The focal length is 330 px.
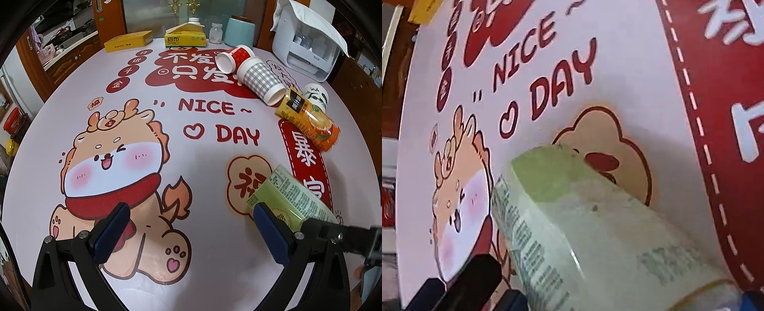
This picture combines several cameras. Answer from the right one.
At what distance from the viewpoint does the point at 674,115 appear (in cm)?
15.1

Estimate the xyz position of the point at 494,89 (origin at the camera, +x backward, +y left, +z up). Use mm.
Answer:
(-304, 75, 63)

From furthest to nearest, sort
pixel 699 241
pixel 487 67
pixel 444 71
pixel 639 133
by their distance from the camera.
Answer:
pixel 444 71 → pixel 487 67 → pixel 639 133 → pixel 699 241

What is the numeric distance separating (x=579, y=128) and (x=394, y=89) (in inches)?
59.67

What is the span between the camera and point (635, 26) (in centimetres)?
18.1

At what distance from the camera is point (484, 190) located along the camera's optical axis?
28.8 cm

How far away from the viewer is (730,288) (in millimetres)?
90

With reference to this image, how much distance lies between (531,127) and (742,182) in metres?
0.160

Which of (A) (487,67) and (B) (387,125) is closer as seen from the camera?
(A) (487,67)

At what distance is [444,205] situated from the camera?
0.369 m

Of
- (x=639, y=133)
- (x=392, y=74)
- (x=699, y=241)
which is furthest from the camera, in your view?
(x=392, y=74)

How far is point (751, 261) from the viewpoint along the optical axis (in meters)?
0.111

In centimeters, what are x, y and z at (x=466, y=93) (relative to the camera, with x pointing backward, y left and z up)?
(-36.1, 12.3, 7.3)

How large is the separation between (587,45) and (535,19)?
0.087 meters

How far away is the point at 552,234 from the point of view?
113 millimetres

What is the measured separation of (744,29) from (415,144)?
527 millimetres

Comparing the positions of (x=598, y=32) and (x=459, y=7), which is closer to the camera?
(x=598, y=32)

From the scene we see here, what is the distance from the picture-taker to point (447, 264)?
1.136 feet

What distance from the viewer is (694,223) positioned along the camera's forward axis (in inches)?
5.29

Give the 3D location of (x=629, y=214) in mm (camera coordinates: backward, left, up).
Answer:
(-112, -19, -20)

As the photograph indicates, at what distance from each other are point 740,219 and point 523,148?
0.168m

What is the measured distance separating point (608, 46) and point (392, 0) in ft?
2.722

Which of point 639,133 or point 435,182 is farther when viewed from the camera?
point 435,182
